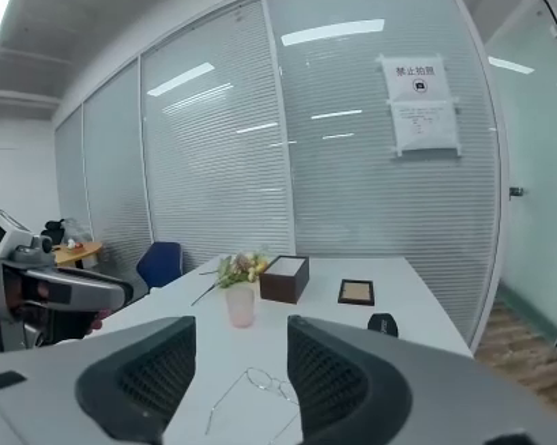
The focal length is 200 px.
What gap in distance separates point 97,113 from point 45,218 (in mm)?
2050

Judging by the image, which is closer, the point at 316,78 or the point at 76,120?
the point at 316,78

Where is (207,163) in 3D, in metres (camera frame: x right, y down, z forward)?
(-0.439, -0.374, 1.219)

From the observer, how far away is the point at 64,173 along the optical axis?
196.0 centimetres

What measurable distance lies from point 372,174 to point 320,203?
0.287 meters

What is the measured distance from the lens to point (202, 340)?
465 millimetres

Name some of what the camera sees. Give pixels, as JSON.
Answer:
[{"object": "glasses", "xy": [259, 377]}]

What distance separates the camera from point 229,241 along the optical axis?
4.120 feet

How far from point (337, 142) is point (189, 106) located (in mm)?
977

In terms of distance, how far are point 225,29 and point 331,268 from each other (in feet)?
5.207

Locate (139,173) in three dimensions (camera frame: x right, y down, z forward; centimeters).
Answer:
(-113.0, -41.1, 142.7)

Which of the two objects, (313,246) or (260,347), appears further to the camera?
(313,246)

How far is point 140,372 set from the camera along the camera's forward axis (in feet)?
0.190

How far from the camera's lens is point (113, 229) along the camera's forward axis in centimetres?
167.1

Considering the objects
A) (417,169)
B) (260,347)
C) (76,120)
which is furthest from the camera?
(76,120)

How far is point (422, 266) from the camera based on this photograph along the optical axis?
0.964 meters

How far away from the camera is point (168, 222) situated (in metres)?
1.392

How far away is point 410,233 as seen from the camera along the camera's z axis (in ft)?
3.158
